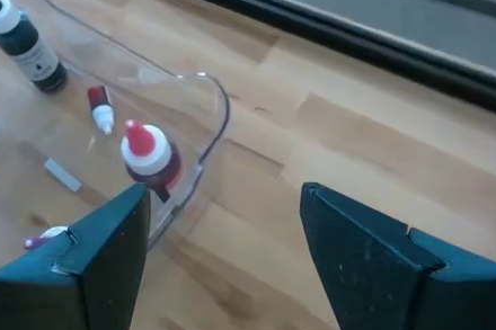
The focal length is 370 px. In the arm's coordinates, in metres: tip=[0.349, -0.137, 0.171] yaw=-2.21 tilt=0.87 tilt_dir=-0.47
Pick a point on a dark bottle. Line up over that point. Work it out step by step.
Dark bottle: at (19, 41)
Spot straight below the gripper: (262, 283)
Error right in the image ~ -0.184 m
Error up in the image ~ 0.184 m
Image right, in the arm's axes = (cos(yaw), sin(yaw)) = (cos(-2.21), sin(-2.21)) = (-0.597, -0.803)
Image up, in the arm's axes = (-sin(yaw), cos(yaw)) = (0.803, -0.597)
Move = error right * image right + error up * image up = -0.184 * (-0.597, -0.803) + 0.184 * (0.803, -0.597) = (0.258, 0.038) m
New position = tip + move = (0.349, -0.137) + (0.258, 0.038) = (0.607, -0.099) m
Distance to move = sqrt(0.258**2 + 0.038**2) = 0.261 m
Lined up before moving (within 0.02 m)? 0.261 >= 0.02, so no
